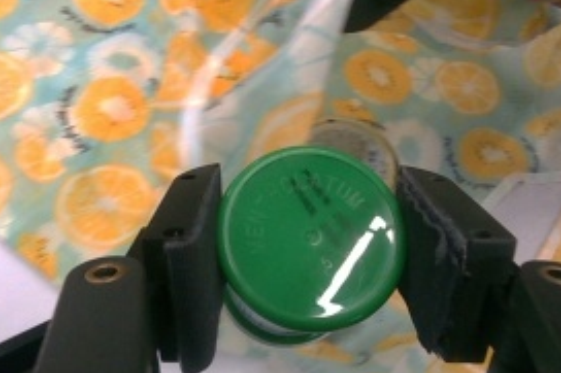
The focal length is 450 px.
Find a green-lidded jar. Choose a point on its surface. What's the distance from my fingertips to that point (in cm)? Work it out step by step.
Where the fingertips would meet: at (298, 225), depth ~ 10.8 cm
Green-lidded jar: at (310, 225), depth ~ 8.6 cm
Ahead = object depth - fingertip depth = 8.6 - 10.8 = -2.2 cm
Right of the fingertips ~ 0.1 cm
Down from the fingertips ~ 0.1 cm
Distance = sqrt(ahead**2 + right**2 + down**2) = sqrt((-2.2)**2 + 0.1**2 + 0.1**2) = 2.2 cm
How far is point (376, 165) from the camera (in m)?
0.256
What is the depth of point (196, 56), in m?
0.188
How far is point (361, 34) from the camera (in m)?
0.327
